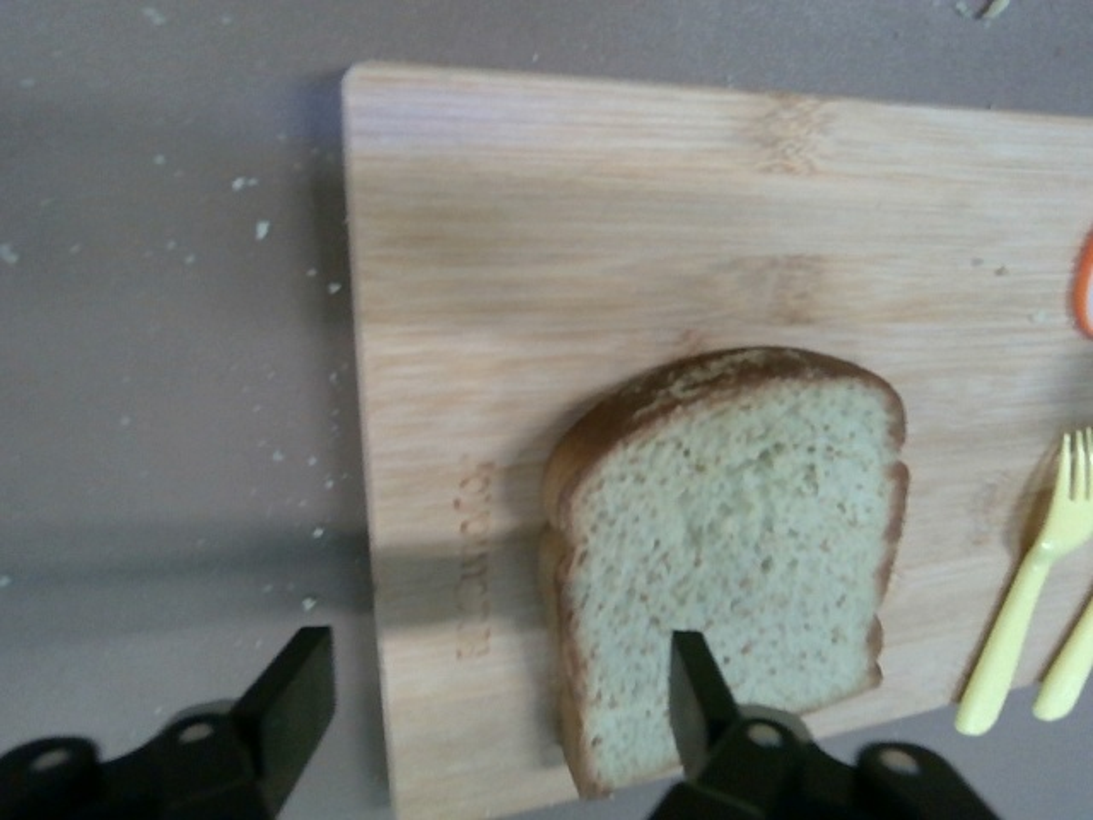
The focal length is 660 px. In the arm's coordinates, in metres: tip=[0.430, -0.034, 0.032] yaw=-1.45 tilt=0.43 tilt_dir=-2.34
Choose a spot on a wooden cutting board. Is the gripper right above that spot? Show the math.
Wooden cutting board: pixel (564, 257)
Spot straight below the gripper: (486, 589)
Error right in the picture: about 0.021 m
Error up in the picture: about 0.091 m
Picture right, in the arm's axes = (cos(yaw), sin(yaw)) = (cos(-1.45), sin(-1.45)) = (0.121, -0.993)
Picture up, in the arm's axes = (-sin(yaw), cos(yaw)) = (0.993, 0.121)
Move = error right * picture right + error up * picture up = 0.021 * (0.121, -0.993) + 0.091 * (0.993, 0.121) = (0.093, -0.010) m
Target = tip + move = (0.430, -0.034) + (0.093, -0.010) = (0.523, -0.044) m
Length of the move = sqrt(0.093^2 + (-0.010)^2) = 0.094 m
Lined up (within 0.02 m)? 0.094 >= 0.02, so no
